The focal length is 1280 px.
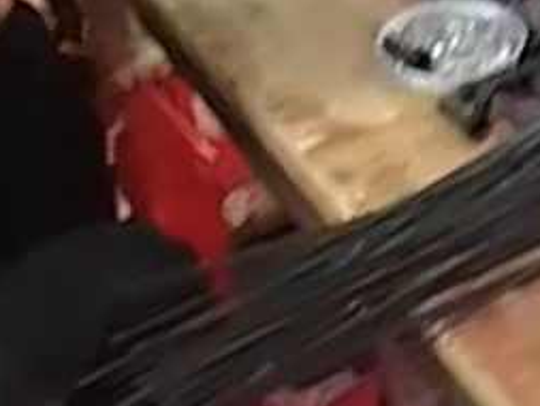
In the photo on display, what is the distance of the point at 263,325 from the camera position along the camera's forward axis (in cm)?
62.0

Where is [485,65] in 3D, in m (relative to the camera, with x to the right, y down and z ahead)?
(0.128, -0.082, 0.752)

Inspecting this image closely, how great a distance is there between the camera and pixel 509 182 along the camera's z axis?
2.188 ft

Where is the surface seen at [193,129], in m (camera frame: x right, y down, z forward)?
(-0.067, -0.065, 1.141)

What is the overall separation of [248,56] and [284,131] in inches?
3.09

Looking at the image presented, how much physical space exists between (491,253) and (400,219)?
0.05 m

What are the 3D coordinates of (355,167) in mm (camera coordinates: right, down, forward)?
(47, -19, 696)

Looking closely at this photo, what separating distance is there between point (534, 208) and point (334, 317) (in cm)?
12.2

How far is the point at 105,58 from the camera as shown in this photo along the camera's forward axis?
1.22m

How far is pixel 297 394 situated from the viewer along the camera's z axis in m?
0.93

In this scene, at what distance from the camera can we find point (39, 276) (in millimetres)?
850

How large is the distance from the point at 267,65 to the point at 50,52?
462mm

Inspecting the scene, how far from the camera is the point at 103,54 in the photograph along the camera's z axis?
1221 mm

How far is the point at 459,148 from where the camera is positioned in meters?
0.70

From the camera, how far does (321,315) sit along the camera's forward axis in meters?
0.62

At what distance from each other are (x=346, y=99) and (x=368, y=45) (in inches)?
2.18

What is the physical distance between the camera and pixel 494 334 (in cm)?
59.4

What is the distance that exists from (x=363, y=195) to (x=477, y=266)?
85 mm
